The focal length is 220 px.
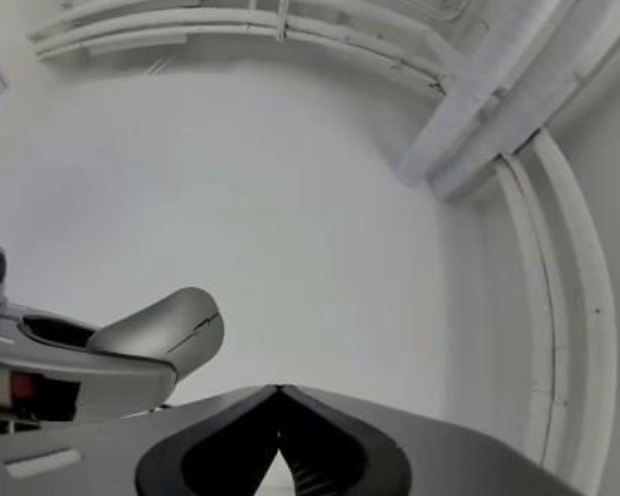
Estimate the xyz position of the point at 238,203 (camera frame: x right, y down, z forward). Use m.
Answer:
(-0.262, -0.167, 0.807)

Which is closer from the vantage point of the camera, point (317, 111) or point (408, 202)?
point (408, 202)

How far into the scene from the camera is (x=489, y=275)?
3.232 ft

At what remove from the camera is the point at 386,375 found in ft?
2.23

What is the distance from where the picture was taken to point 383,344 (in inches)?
28.46

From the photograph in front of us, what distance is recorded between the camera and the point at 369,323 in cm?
74.2

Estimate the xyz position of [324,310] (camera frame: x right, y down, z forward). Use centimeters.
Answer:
(5.2, 20.2, 72.4)

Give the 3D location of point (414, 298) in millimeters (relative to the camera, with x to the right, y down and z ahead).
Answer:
(403, 183, 825)

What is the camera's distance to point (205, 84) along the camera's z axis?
3.619ft

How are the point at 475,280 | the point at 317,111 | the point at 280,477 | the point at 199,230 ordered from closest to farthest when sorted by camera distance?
1. the point at 280,477
2. the point at 199,230
3. the point at 475,280
4. the point at 317,111

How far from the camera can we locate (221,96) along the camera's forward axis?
3.506ft

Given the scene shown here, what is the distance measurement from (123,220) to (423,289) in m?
1.18

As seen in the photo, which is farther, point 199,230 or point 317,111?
point 317,111

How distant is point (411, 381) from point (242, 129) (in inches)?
49.28

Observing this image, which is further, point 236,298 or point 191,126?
point 191,126

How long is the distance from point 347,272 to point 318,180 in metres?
0.41

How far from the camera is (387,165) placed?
1.09m

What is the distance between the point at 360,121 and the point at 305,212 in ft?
2.40

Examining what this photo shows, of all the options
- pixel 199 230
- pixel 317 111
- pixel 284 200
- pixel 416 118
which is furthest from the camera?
pixel 416 118

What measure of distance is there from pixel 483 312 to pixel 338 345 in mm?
724

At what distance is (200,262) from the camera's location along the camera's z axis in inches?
27.03

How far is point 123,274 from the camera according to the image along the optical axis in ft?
1.97

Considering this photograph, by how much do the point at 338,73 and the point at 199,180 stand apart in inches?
51.55
